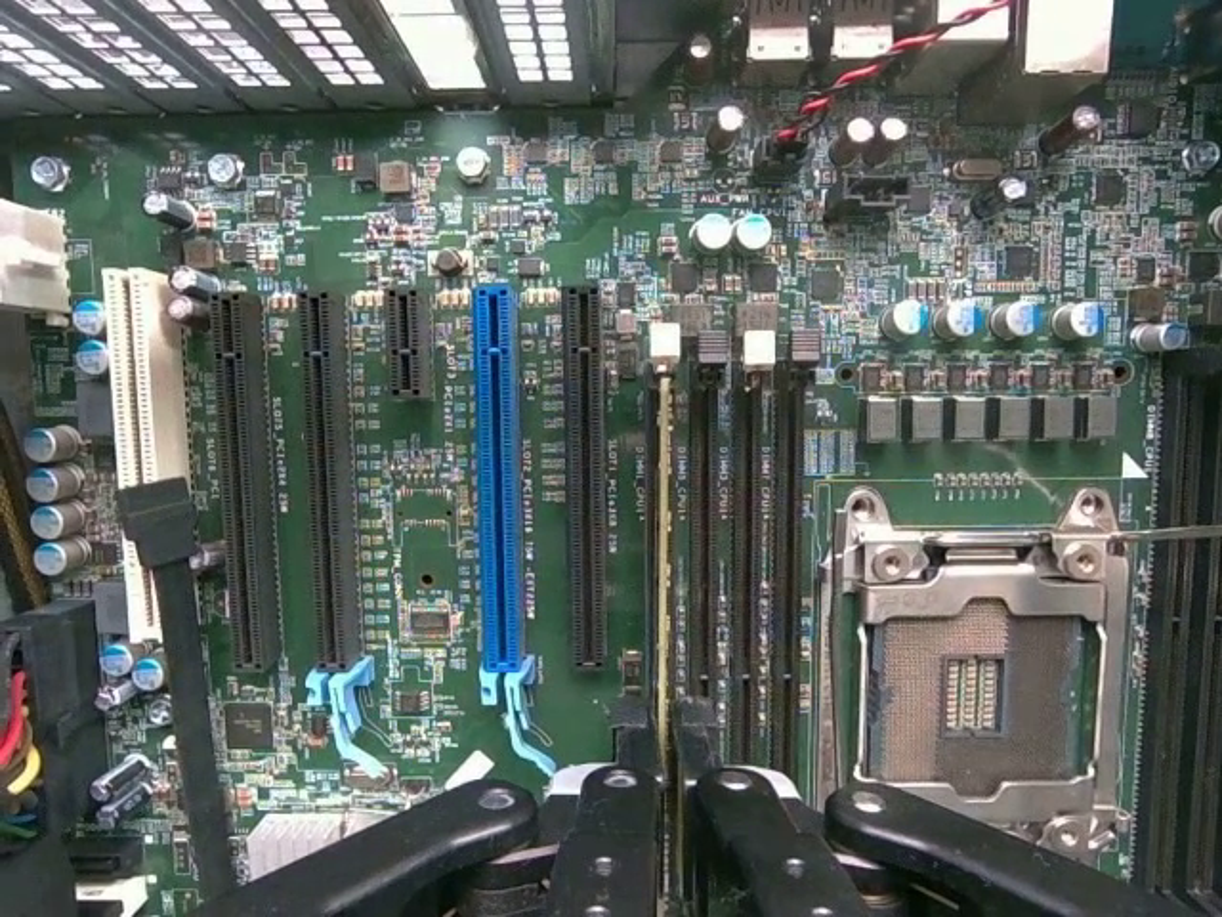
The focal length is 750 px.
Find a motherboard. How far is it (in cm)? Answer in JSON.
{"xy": [562, 415], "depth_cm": 18.3}
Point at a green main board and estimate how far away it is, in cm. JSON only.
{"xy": [600, 220], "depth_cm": 17.8}
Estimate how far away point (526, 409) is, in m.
0.183
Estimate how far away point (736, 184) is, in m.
0.177
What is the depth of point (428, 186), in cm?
17.8
